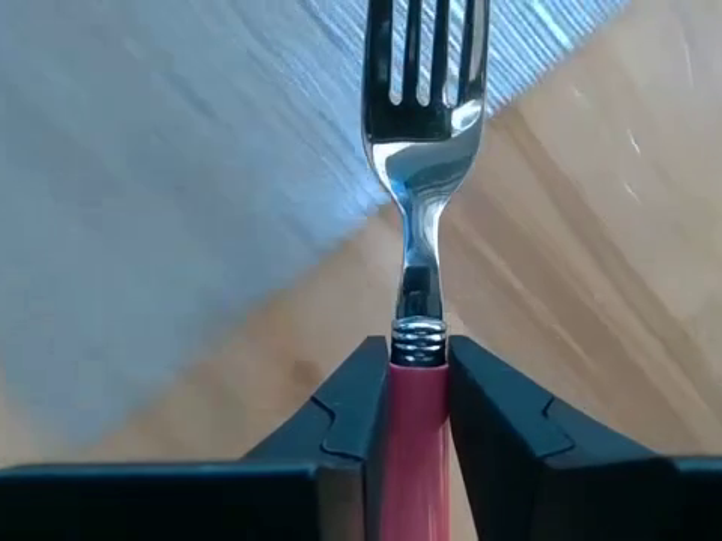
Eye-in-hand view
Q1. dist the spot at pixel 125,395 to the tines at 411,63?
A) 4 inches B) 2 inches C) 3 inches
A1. A)

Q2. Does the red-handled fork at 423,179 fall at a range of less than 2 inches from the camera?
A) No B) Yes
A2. A)

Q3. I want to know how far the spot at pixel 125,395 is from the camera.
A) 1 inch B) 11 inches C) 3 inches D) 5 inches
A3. D)

